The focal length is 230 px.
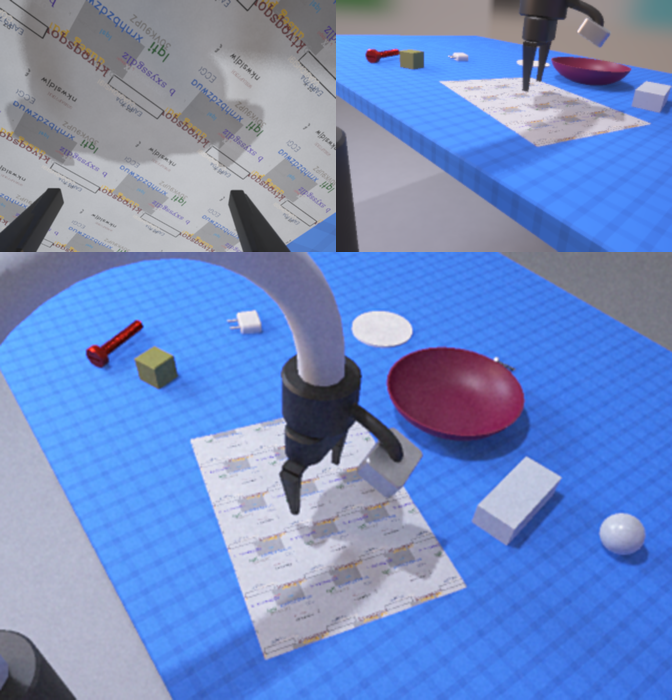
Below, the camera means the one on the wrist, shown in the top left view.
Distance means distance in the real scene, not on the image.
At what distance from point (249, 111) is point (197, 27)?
0.046 metres

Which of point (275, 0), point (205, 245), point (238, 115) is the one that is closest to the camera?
point (275, 0)

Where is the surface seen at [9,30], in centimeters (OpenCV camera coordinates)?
(-6.6, -4.0, 9.6)

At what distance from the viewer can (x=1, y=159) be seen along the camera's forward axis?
12.4 centimetres

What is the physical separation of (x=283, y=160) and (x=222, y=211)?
47mm

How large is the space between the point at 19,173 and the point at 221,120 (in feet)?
0.376

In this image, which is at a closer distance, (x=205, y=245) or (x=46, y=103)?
(x=46, y=103)

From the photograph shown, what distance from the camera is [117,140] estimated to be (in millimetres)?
119

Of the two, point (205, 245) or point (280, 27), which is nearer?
point (280, 27)

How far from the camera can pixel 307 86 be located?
0.347 ft

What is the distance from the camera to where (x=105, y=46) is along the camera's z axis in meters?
0.098

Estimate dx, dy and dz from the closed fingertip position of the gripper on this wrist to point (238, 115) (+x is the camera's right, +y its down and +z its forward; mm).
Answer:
(45, -38, 5)

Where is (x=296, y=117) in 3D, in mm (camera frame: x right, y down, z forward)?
(63, -4, 113)

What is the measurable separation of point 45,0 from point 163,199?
0.113 meters

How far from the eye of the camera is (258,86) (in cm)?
10.6

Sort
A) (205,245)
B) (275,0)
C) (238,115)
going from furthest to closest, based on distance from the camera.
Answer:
(205,245), (238,115), (275,0)

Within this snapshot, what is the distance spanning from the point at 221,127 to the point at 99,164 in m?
0.068

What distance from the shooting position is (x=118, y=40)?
0.097 m

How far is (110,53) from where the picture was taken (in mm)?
100

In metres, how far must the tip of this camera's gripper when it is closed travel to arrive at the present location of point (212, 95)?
0.057

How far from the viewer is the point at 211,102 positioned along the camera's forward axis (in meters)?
0.109

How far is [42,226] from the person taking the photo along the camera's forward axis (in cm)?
9.0

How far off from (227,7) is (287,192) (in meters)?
0.106

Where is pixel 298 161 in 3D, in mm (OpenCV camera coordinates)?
(71, 19, 124)

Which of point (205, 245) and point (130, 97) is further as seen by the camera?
point (205, 245)

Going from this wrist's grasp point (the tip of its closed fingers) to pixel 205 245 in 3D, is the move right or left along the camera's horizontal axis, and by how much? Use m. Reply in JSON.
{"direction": "right", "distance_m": 0.036}
